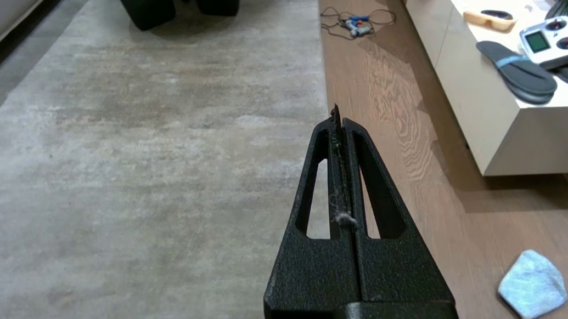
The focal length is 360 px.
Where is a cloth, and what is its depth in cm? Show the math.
Pixel: (533, 284)
Edges: (511, 308), (555, 266)
Span in the image = √((555 − 511)² + (308 − 266)²) = 61 px
True span ≈ 16.7 cm
Depth = focal length × true span ÷ span in the image = 360 × 16.7 ÷ 61 = 98.6 cm
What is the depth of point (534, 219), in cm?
113.1
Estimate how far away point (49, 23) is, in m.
1.935
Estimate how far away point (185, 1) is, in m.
2.096
